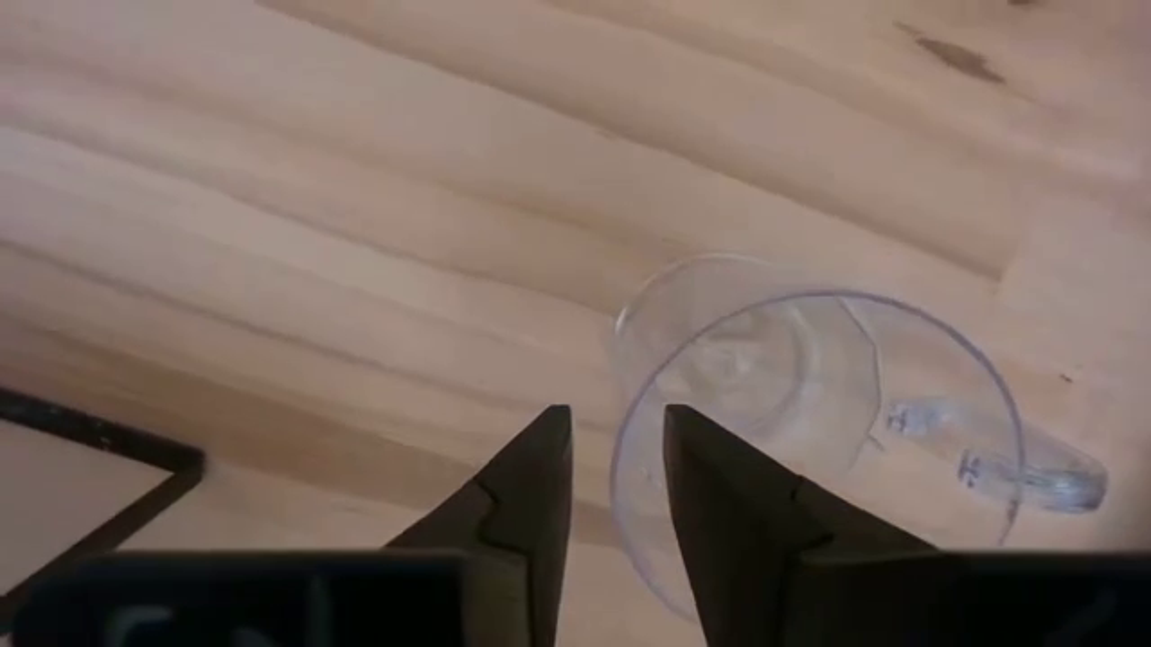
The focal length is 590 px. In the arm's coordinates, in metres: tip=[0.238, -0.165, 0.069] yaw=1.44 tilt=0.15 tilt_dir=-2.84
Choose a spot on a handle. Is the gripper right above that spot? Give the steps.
Handle: at (1008, 477)
Where the gripper would land: (621, 324)
Gap right in the picture ≈ 0.135 m
Gap up in the picture ≈ -0.053 m
Picture right, in the arm's axes = (cos(yaw), sin(yaw)) = (cos(1.44), sin(1.44)) = (0.130, 0.991)
Picture up, in the arm's axes = (-sin(yaw), cos(yaw)) = (-0.991, 0.130)
Move = gap right · picture right + gap up · picture up = 0.135 · (0.130, 0.991) + (-0.053) · (-0.991, 0.130) = (0.070, 0.127) m
New position = tip + move = (0.238, -0.165) + (0.070, 0.127) = (0.308, -0.038) m
Distance to move = √(0.070² + 0.127²) = 0.145 m
Lined up (within 0.02 m)? 0.145 ≥ 0.02, so no
